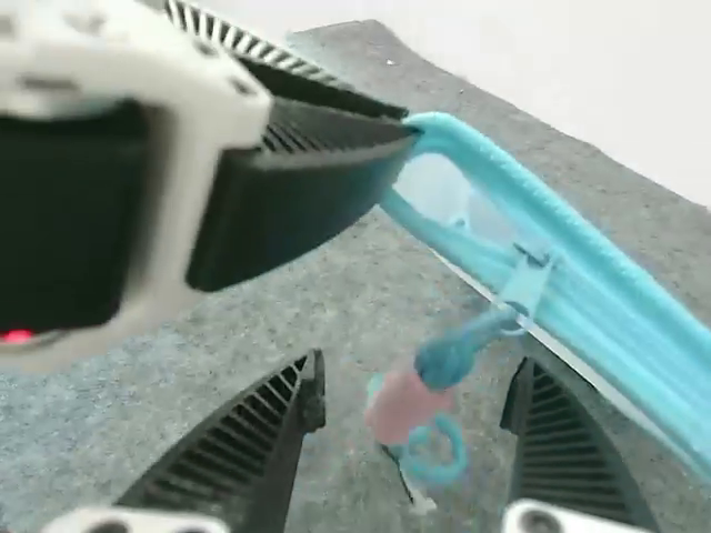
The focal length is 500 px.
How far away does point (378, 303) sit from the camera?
0.989ft

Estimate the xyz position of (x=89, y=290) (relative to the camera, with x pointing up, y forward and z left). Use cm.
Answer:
(-0.3, 6.0, 3.3)

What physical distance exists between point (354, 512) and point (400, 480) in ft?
0.08

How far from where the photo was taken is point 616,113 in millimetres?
465

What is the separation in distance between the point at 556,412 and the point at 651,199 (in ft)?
1.12

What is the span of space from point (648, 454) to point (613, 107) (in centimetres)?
33.3

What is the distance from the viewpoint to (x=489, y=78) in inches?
19.38

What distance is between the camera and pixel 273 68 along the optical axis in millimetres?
101

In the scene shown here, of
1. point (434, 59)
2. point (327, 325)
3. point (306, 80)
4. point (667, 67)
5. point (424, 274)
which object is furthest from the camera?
point (434, 59)

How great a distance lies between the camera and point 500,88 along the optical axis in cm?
48.2

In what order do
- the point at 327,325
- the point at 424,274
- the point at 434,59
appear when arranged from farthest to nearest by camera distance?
the point at 434,59, the point at 424,274, the point at 327,325

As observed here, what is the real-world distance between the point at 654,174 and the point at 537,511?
41.1 centimetres

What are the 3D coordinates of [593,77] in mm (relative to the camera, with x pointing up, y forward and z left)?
(177, 470, -213)

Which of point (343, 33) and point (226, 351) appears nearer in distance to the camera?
point (226, 351)

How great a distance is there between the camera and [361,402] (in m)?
0.26

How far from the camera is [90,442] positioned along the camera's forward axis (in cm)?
23.7

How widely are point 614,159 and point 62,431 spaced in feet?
1.41

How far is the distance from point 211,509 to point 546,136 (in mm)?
427

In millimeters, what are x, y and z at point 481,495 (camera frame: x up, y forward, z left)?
(-106, 234, -54)

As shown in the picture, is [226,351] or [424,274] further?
[424,274]

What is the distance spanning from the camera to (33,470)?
227mm

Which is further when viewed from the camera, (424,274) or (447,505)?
(424,274)

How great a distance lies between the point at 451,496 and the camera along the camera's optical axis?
0.23 meters
